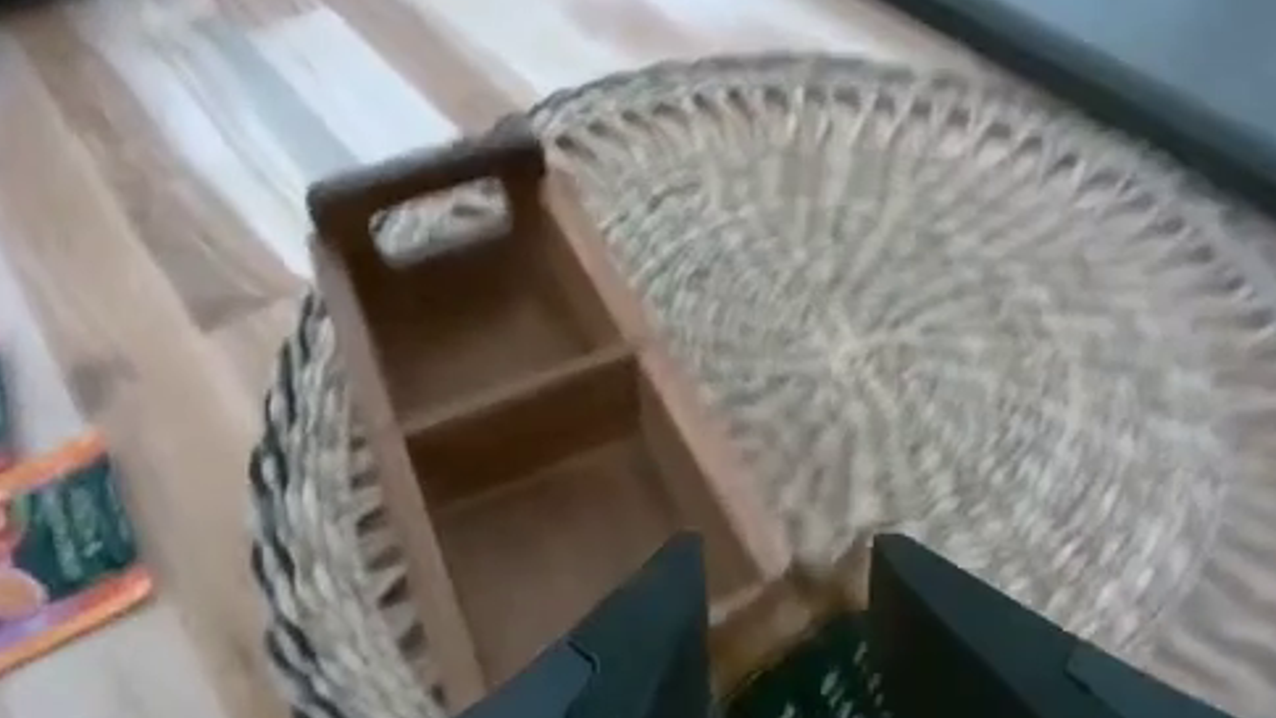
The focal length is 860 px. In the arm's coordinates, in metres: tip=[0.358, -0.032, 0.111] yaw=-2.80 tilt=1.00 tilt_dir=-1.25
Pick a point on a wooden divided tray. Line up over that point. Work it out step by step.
Wooden divided tray: pixel (556, 458)
Where the gripper would land: (758, 696)
Offset right in the image ≈ -0.050 m
Offset up in the image ≈ 0.086 m
Image right, in the arm's axes = (cos(yaw), sin(yaw)) = (cos(-2.80), sin(-2.80)) = (-0.942, -0.335)
Image up, in the arm's axes = (-sin(yaw), cos(yaw)) = (0.335, -0.942)
Move = offset right × image right + offset up × image up = -0.050 × (-0.942, -0.335) + 0.086 × (0.335, -0.942) = (0.076, -0.064) m
New position = tip + move = (0.358, -0.032) + (0.076, -0.064) = (0.434, -0.096) m
Distance to move = √(0.076² + (-0.064)²) = 0.099 m
Lined up to begin with (within 0.02 m)? 0.099 ≥ 0.02, so no
